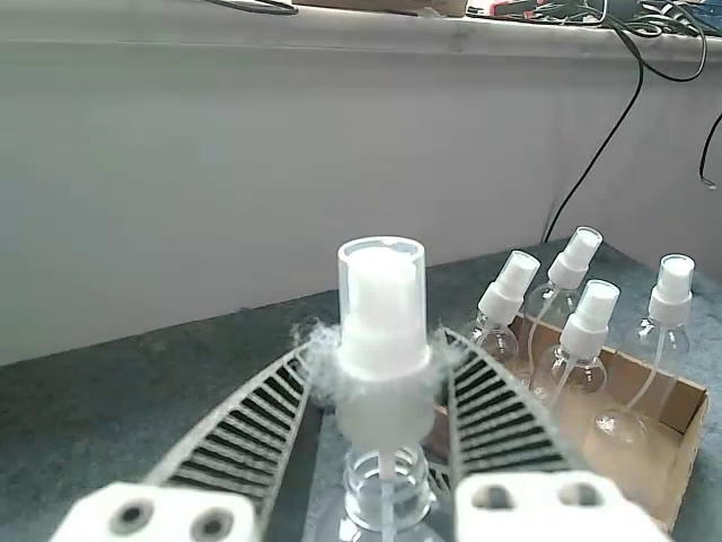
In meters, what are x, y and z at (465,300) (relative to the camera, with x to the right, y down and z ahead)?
(0.112, 0.032, 0.550)

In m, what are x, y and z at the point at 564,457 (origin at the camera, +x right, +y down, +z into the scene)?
(0.034, 0.031, 0.086)

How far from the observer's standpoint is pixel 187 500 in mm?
80

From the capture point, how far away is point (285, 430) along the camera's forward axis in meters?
0.10

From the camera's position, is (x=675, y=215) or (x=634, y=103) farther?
(x=675, y=215)

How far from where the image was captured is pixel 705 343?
50.8cm

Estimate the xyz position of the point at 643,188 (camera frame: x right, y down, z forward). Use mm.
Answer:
(422, -125, 765)

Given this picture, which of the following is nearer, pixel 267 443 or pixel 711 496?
pixel 267 443

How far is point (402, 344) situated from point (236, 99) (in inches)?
14.14

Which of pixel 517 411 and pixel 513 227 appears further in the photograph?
pixel 513 227

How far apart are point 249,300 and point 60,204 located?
18.5 centimetres

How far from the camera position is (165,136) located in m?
0.40

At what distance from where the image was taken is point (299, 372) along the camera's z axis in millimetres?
121

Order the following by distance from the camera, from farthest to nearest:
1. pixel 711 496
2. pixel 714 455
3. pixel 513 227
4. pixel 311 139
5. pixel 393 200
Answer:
pixel 513 227 > pixel 393 200 > pixel 311 139 > pixel 714 455 > pixel 711 496

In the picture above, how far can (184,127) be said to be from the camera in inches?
15.88

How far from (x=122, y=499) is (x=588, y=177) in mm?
718

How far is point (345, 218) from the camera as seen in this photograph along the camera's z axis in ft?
1.71

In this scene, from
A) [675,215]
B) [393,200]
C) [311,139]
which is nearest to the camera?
[311,139]

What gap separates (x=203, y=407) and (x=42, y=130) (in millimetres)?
228

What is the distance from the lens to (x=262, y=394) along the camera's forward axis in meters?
0.11

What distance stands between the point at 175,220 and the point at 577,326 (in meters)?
0.32

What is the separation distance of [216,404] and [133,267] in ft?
0.46

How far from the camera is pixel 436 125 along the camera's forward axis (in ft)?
1.72
